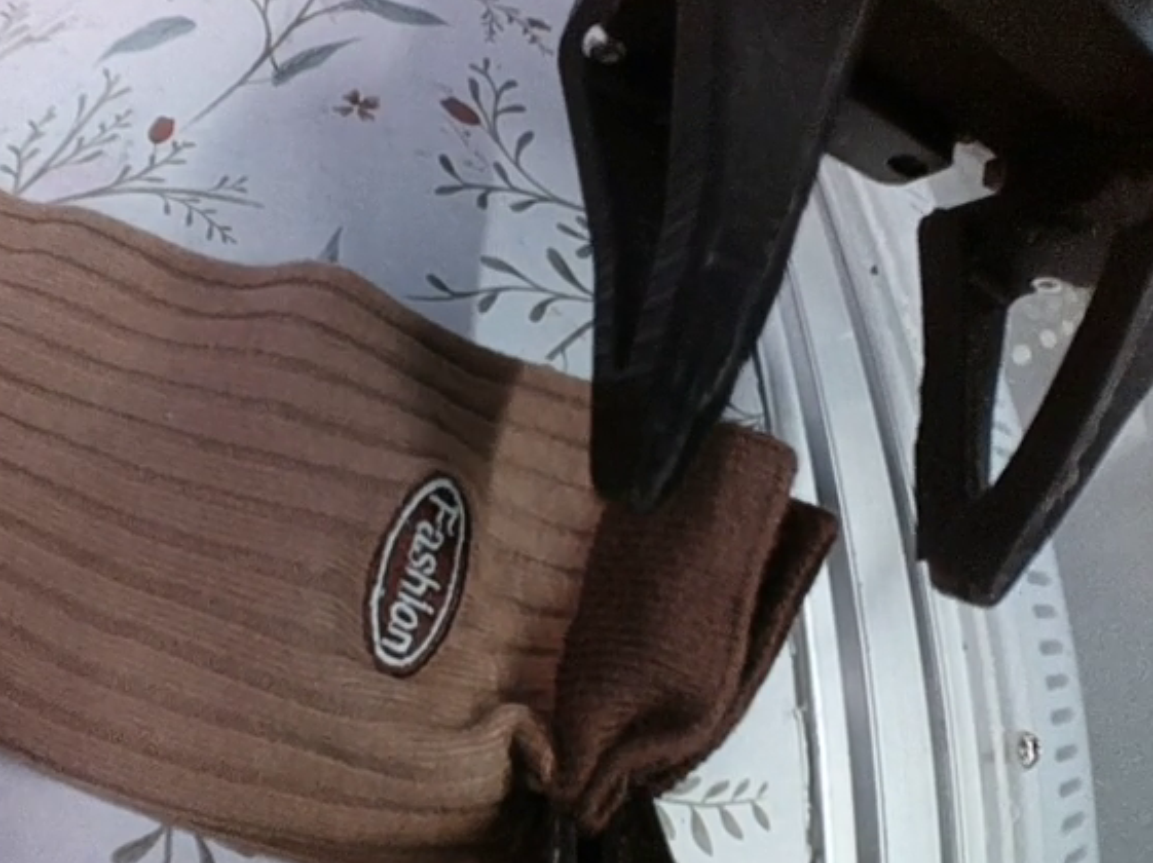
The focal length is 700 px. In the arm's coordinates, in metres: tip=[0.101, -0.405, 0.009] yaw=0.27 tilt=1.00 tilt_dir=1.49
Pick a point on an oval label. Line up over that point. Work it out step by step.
Oval label: at (418, 582)
Going straight down, the gripper lands at: (569, 811)
Gap right in the picture ≈ -0.029 m
Gap up in the picture ≈ 0.031 m
Picture right, in the arm's axes = (cos(yaw), sin(yaw)) = (cos(0.27), sin(0.27)) = (0.964, 0.267)
Picture up, in the arm's axes = (-sin(yaw), cos(yaw)) = (-0.267, 0.964)
Move = gap right × picture right + gap up × picture up = -0.029 × (0.964, 0.267) + 0.031 × (-0.267, 0.964) = (-0.036, 0.022) m
Target = tip + move = (0.101, -0.405) + (-0.036, 0.022) = (0.065, -0.383) m
Distance to move = √((-0.036)² + 0.022²) = 0.042 m
Already lined up (within 0.02 m)? 0.042 ≥ 0.02, so no
